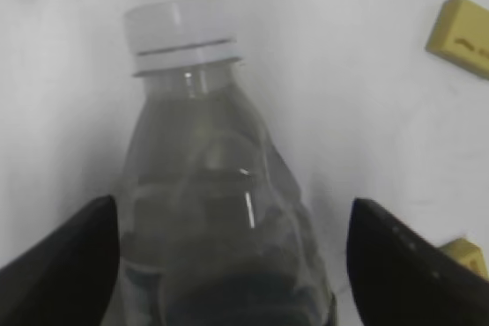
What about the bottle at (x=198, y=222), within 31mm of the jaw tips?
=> Yes.
